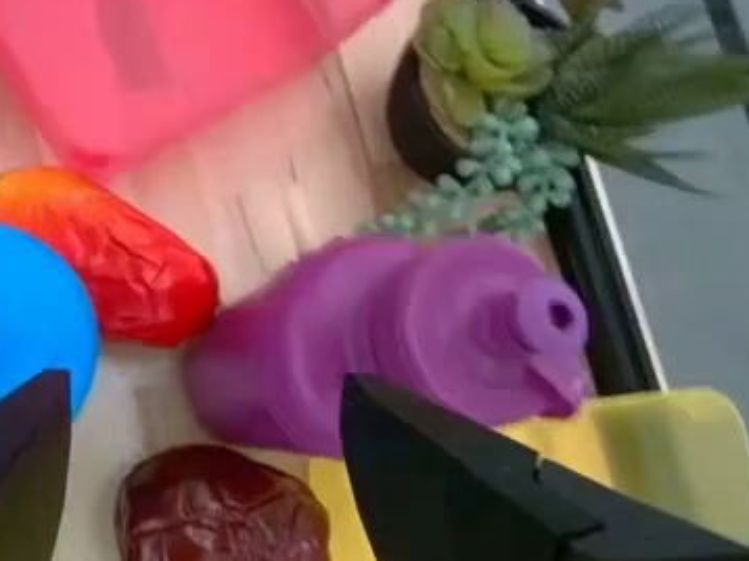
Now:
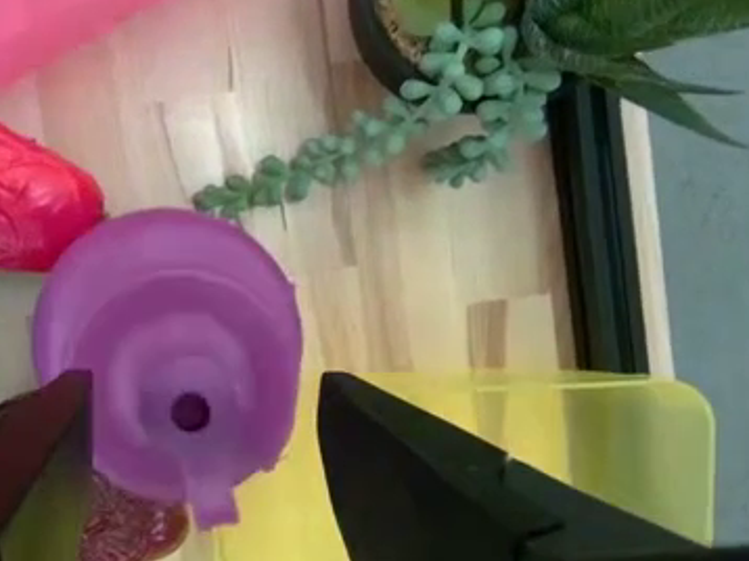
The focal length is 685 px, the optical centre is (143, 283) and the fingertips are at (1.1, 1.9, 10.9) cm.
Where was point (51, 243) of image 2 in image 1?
[184, 311]
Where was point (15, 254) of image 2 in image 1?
[149, 324]
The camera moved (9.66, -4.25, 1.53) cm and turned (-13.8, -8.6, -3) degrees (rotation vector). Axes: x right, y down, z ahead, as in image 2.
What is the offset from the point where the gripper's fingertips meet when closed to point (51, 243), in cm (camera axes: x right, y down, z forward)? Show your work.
Same point in image 1: (184, 311)
Lens distortion: small
Without the rotation = (184, 311) rotated by (13.8, 8.6, 3) degrees = (294, 148)
Shift in x = 294 − 51 = 243 px
Pixels from centre = 294 − 143 = 151 px
Depth = (focal length × move right − pixels from centre × move ahead) ÷ shift = (685 × 9.66 − 151 × 1.53) ÷ 243 = (6617.1 − 231.03) ÷ 243 = 6386.07 ÷ 243 = 26.3 cm
Right of the camera = (x − centre x) × depth ÷ focal length = (51 − 143) × 26.3 ÷ 685 = -3.5 cm
Down from the camera = (y − centre y) × depth ÷ focal length = (243 − 283) × 26.3 ÷ 685 = -1.5 cm
Offset = (right, down, depth) − fingertips = (-3.5, -1.5, 26.3) − (1.1, 1.9, 10.9) = (-4.6, -3.4, 15.4) cm
Would the fingertips close on that exact spot? no
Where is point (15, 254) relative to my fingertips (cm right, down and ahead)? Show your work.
Same point in image 1: (149, 324)
Lens distortion: small
Without the rotation = (149, 324) rotated by (13.8, 8.6, 3) degrees = (256, 160)
Shift in x = 256 − 15 = 241 px
Pixels from centre = 256 − 143 = 113 px
Depth = (focal length × move right − pixels from centre × move ahead) ÷ shift = (685 × 9.66 − 113 × 1.53) ÷ 241 = (6617.1 − 172.89) ÷ 241 = 6444.21 ÷ 241 = 26.7 cm
Right of the camera = (x − centre x) × depth ÷ focal length = (15 − 143) × 26.7 ÷ 685 = -5.0 cm
Down from the camera = (y − centre y) × depth ÷ focal length = (254 − 283) × 26.7 ÷ 685 = -1.1 cm
Offset = (right, down, depth) − fingertips = (-5.0, -1.1, 26.7) − (1.1, 1.9, 10.9) = (-6.1, -3.0, 15.8) cm
Would the fingertips close on that exact spot? no
